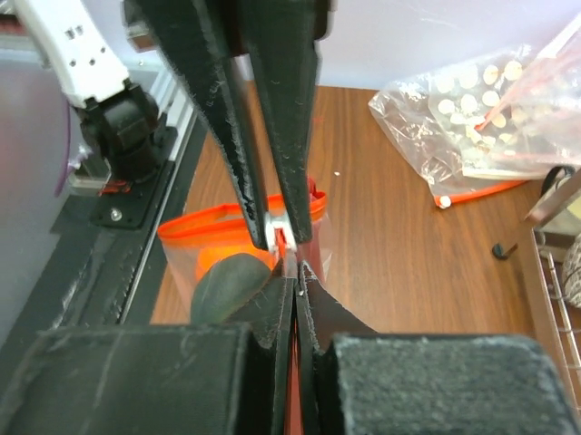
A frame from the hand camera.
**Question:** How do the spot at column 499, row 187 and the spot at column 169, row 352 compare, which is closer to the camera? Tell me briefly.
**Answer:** The spot at column 169, row 352.

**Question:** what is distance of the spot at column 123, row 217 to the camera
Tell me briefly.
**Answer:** Depth: 0.479 m.

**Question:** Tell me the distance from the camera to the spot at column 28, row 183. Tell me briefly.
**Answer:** 0.512 m, roughly.

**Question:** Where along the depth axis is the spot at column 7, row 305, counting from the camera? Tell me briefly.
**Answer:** 0.409 m from the camera.

